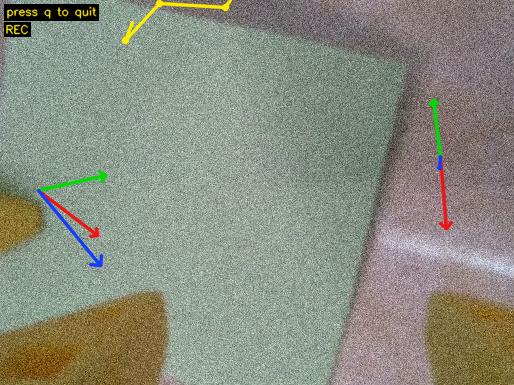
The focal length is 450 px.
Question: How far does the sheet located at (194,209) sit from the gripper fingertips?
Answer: Something like 12.0 cm.

